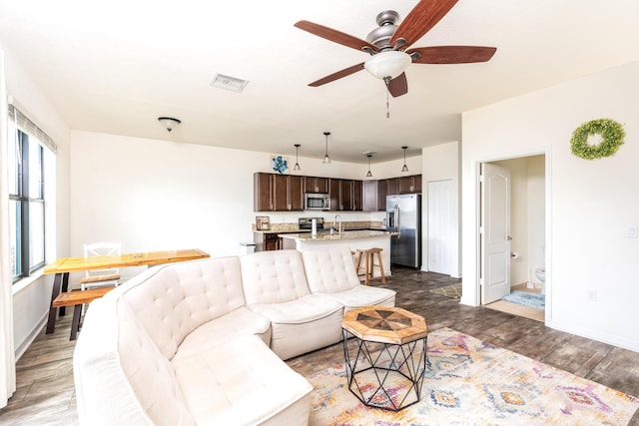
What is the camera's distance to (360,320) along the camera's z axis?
6.70 feet

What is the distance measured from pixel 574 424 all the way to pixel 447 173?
4.61 meters

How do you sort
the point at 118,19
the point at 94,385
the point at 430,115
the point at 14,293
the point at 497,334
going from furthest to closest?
the point at 430,115, the point at 497,334, the point at 14,293, the point at 118,19, the point at 94,385

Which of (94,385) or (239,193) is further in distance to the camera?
(239,193)

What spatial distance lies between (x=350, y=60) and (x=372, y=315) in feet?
7.04

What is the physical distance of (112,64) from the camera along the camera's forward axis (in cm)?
261

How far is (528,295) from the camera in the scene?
4375 mm

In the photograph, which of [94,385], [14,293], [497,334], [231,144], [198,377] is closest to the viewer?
[94,385]

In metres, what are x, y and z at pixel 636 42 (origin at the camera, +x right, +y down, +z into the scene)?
(2.57, -1.38, 2.35)

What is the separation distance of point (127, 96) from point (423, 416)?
4171mm

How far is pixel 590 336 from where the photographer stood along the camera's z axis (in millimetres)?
2959

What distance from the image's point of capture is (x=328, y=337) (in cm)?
271

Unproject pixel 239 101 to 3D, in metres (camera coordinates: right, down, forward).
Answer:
(-0.98, -1.36, 3.52)

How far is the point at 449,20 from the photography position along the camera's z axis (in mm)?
2029

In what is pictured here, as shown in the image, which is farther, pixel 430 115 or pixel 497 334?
pixel 430 115

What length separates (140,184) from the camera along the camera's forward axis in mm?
5188

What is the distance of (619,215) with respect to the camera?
2801mm

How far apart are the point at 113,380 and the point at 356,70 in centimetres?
219

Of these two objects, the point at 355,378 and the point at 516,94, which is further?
the point at 516,94

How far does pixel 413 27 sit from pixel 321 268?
241 centimetres

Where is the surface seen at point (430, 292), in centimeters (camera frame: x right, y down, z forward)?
(176, 127, 459)

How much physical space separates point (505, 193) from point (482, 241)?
95 centimetres

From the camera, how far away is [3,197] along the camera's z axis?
2.01 metres
